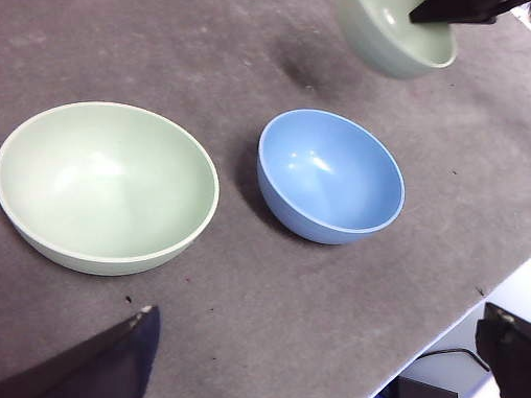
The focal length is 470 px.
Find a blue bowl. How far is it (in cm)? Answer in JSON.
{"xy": [331, 178], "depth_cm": 47.4}
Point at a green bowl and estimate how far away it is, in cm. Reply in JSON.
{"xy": [106, 188], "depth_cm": 37.2}
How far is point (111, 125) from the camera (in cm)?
36.4
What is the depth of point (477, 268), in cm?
49.2
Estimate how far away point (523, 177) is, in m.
0.628
